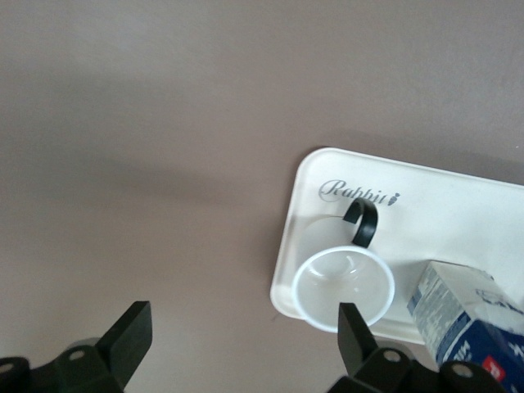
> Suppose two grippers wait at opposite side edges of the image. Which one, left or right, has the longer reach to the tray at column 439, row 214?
left
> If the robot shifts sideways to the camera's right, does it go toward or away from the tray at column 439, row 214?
toward
